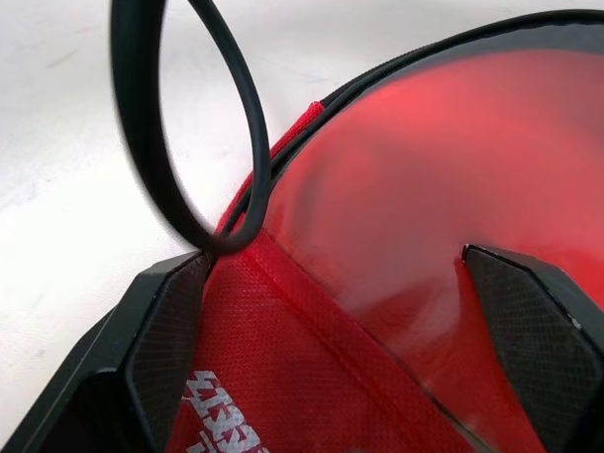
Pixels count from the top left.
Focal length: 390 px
Need depth of the white logo located at (222, 431) from the camera. [centimeters] Return JSON. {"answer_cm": 8.5}
Work out how far the point at (347, 384) is from the camera's viewpoint. [centimeters] Return JSON. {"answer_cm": 8.9}
I want to know how far the point at (58, 235) is from the white logo located at (222, 431). [centimeters] Return JSON. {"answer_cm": 9.7}
For this image, determine the depth of the point at (58, 235). [centimeters] Return JSON. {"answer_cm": 13.7}
Estimate the camera's range to the point at (279, 280). [centimeters] Return JSON. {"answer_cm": 10.1}
Find the distance between the point at (385, 79) and the camera. [centimeters] Return JSON. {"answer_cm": 12.6}
